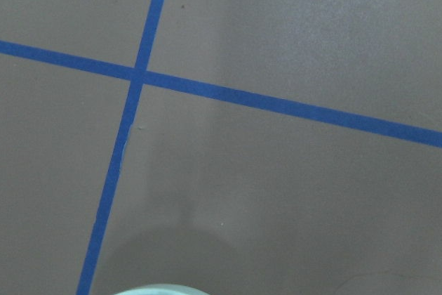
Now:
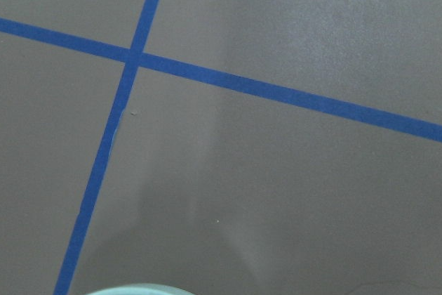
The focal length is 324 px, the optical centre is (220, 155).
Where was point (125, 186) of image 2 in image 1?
[136, 195]
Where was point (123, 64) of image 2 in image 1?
[128, 82]
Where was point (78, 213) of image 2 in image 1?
[94, 221]
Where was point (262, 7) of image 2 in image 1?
[254, 24]
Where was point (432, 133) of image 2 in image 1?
[415, 136]
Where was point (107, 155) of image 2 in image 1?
[118, 167]
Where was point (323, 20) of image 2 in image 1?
[312, 33]
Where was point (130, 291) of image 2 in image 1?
[147, 292]
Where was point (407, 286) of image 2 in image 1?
[397, 276]
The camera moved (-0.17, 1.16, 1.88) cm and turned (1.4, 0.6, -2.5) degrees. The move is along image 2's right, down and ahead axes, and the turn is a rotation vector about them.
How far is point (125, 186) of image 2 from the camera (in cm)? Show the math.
In image 1: (136, 195)
Lens distortion: small
With the camera's turn undone = (136, 195) rotated by (-1.4, -0.6, 2.5) degrees = (130, 199)
Shift in y = 199 - 186 = 13 px
Pixels from centre = 199 - 155 = 44 px
Depth = (focal length * move down - pixels from centre * move ahead) / shift = (324 * 1.16 - 44 * 1.88) / 13 = (375.84 - 82.72) / 13 = 293.12 / 13 = 22.5 cm
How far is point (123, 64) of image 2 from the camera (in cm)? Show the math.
In image 1: (128, 82)
Lens distortion: small
With the camera's turn undone = (128, 82) rotated by (-1.4, -0.6, 2.5) degrees = (128, 86)
Shift in y = 86 - 64 = 22 px
Pixels from centre = 86 - 155 = -69 px
Depth = (focal length * move down - pixels from centre * move ahead) / shift = (324 * 1.16 - (-69) * 1.88) / 22 = (375.84 - (-129.72)) / 22 = 505.56 / 22 = 23.0 cm
